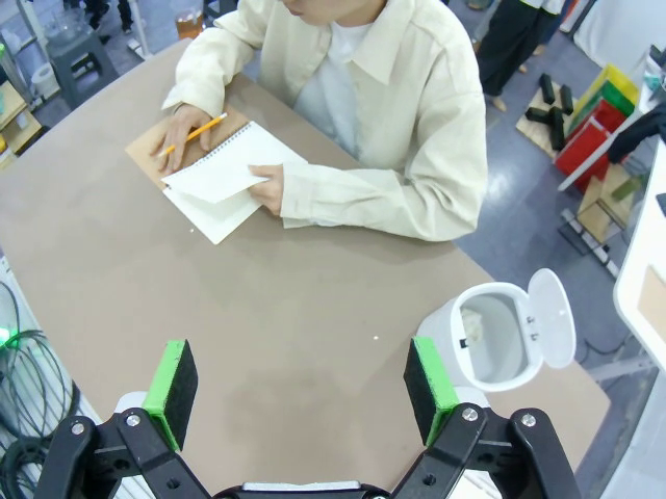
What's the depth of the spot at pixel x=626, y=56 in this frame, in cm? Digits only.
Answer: 224.7
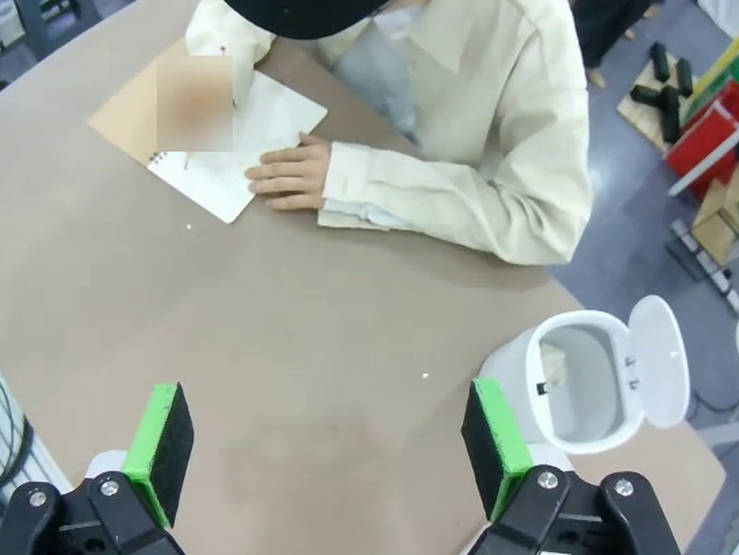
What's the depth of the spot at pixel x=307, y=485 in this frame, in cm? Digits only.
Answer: 47.8
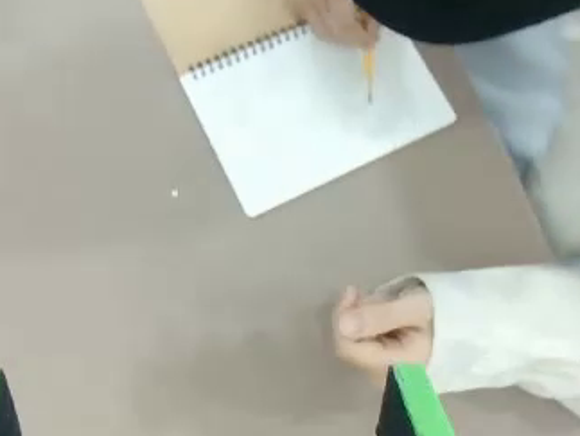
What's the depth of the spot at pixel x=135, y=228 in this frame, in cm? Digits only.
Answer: 52.5
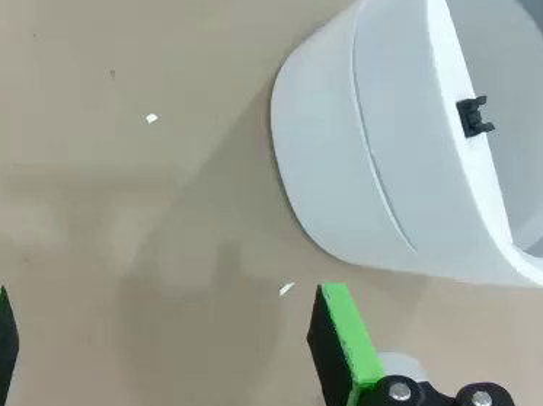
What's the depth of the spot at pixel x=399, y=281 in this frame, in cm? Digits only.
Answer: 28.9
